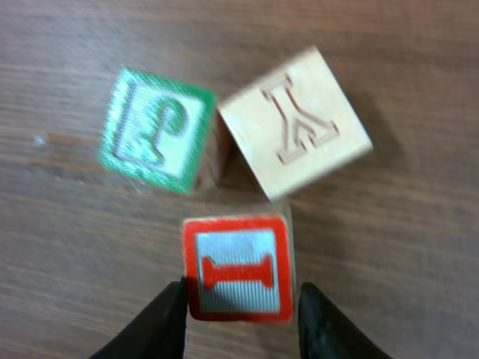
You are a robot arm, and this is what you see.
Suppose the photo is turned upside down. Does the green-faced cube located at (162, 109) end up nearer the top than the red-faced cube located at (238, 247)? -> No
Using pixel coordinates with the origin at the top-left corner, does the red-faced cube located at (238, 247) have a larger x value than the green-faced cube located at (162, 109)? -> Yes
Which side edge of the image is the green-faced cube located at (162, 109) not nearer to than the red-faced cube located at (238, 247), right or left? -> Right
